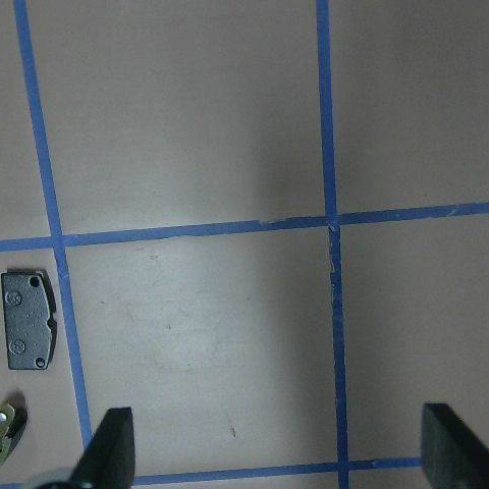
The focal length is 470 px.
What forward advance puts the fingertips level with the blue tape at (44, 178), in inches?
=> approx. 10.0in
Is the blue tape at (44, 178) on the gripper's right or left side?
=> left
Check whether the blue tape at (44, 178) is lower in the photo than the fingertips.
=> no
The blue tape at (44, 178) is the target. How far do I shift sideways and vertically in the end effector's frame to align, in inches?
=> left 7.1in, up 3.4in
